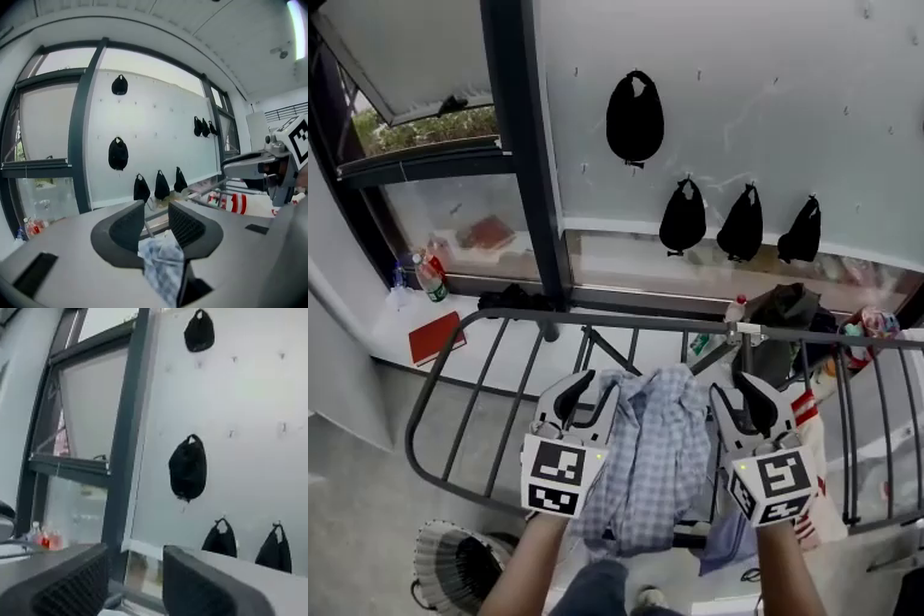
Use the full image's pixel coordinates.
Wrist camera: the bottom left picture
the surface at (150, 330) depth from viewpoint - 86.2cm
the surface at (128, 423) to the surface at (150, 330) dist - 52.1cm
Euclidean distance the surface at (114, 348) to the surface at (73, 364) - 40.6cm
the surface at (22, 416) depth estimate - 119.6cm
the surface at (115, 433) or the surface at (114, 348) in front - the surface at (115, 433)
